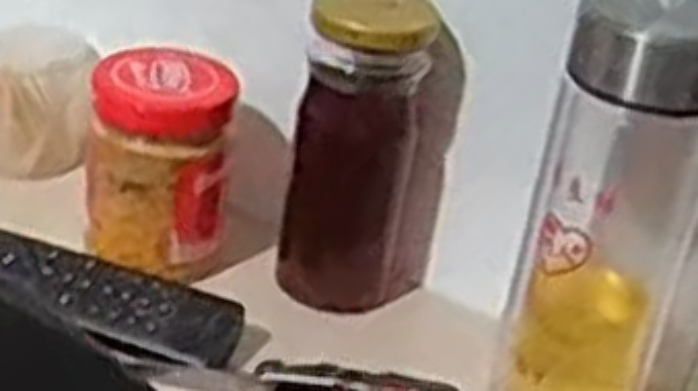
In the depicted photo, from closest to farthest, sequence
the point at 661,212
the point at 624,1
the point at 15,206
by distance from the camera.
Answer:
the point at 624,1 → the point at 661,212 → the point at 15,206

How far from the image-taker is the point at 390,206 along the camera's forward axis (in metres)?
0.66

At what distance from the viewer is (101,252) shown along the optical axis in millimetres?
671

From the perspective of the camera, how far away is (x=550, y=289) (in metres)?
0.60

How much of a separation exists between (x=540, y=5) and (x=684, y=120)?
110 millimetres

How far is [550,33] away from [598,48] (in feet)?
0.32

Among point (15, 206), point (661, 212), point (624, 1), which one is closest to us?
point (624, 1)

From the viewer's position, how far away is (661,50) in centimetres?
52.7

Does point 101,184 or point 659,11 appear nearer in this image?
point 659,11

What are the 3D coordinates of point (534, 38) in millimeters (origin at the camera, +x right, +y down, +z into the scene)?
(81, -70, 647)

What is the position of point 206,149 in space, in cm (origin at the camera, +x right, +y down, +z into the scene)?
(-6.5, -2.1, 65.0)

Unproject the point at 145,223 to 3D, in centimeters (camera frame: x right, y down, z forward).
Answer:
(-9.5, 1.3, 65.3)

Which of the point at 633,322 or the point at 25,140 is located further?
the point at 25,140

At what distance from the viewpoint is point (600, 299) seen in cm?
60.8

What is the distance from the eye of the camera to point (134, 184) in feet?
2.12

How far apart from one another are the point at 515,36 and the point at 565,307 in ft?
0.43

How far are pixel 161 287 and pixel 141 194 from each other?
0.159 ft

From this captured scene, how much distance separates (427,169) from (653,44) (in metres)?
0.16

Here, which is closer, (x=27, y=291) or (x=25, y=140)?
(x=27, y=291)

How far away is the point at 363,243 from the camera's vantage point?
0.66 meters

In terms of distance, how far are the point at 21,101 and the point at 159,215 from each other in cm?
12.6

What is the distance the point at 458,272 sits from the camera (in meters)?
0.71

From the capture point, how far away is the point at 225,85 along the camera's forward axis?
646 mm
